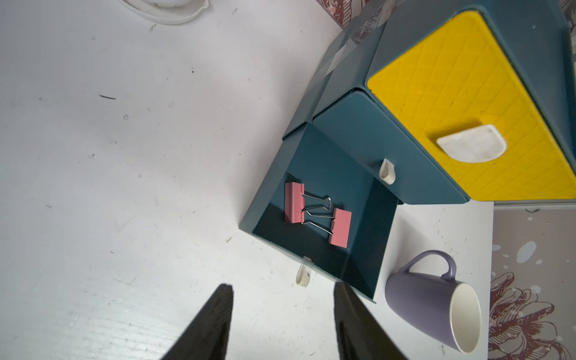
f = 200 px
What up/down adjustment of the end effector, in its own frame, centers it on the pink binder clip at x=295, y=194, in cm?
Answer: down 5.8 centimetres
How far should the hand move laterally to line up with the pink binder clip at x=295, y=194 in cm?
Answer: right 1.4 centimetres
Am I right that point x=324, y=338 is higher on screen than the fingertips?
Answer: no
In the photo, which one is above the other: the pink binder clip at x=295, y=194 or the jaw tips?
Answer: the pink binder clip at x=295, y=194
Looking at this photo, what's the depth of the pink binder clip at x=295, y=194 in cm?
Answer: 27.7 centimetres
